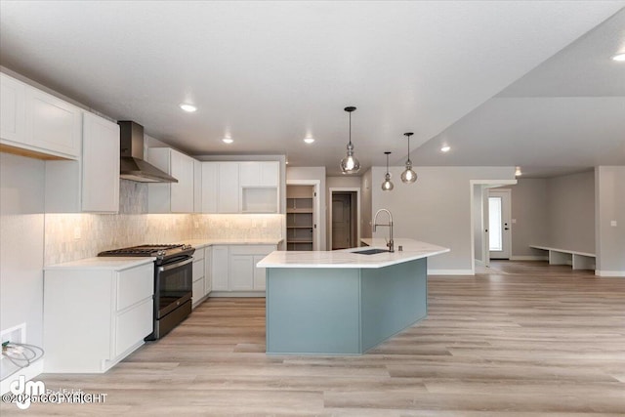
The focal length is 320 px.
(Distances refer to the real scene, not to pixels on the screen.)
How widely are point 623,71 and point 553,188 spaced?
6876 mm

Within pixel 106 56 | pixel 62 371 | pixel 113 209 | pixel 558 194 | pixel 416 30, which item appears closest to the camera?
pixel 416 30

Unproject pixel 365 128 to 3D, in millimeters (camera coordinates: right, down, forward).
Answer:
(655, -985, 3900)

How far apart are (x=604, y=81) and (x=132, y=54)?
4.27 metres

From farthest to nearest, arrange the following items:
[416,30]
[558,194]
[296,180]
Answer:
1. [558,194]
2. [296,180]
3. [416,30]

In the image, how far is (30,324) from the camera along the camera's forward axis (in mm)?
2531

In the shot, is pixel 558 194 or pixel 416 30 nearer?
pixel 416 30

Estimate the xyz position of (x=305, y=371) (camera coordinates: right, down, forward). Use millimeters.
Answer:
(-62, 1371, 2666)

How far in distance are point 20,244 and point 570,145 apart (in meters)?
7.72

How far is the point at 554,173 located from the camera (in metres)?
8.02

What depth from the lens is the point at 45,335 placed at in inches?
104

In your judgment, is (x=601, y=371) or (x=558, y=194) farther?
(x=558, y=194)

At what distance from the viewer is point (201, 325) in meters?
3.76

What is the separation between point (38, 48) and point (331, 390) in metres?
3.08

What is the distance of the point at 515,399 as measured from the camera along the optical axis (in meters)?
2.25

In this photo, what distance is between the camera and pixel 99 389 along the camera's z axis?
2.41 meters

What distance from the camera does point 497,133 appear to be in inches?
206

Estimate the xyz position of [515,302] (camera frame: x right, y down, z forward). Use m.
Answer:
(3.03, 1.40, 4.74)

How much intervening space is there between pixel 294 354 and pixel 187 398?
40.1 inches

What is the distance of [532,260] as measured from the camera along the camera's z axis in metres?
8.94

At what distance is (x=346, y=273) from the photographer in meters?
3.02

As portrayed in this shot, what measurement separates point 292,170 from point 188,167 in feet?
8.78

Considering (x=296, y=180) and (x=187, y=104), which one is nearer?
(x=187, y=104)
